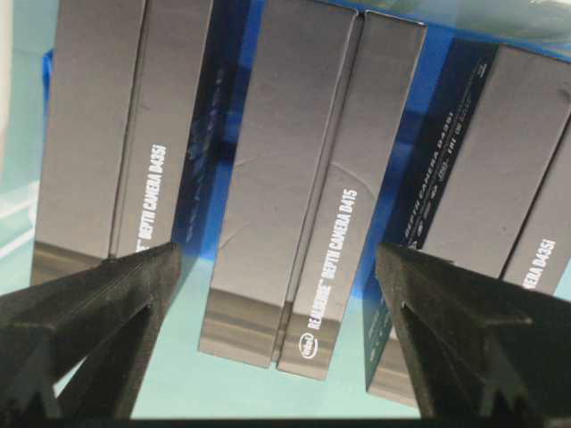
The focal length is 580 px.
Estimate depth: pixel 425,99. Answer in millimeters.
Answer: 282 millimeters.
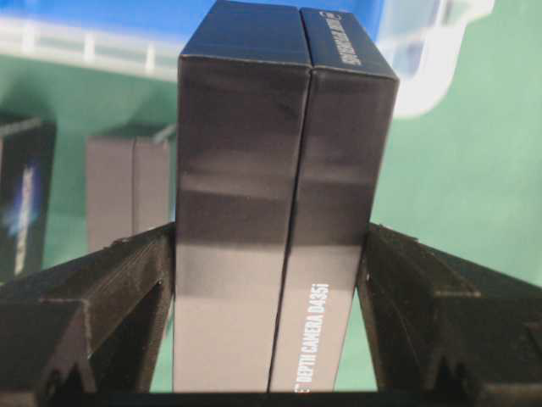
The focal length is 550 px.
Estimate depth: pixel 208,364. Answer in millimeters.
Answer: 160 millimeters.
